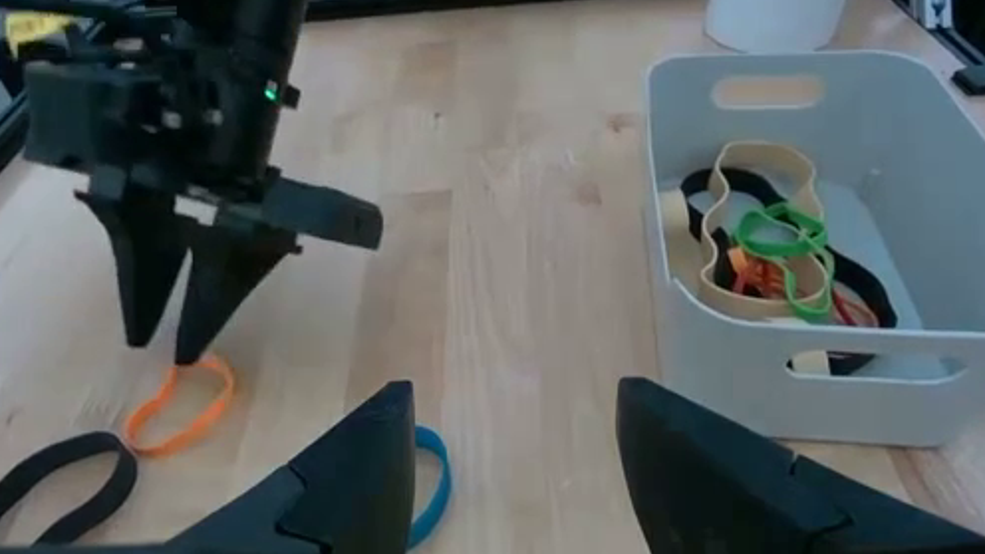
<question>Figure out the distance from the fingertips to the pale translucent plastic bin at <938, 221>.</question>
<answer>~29.3 centimeters</answer>
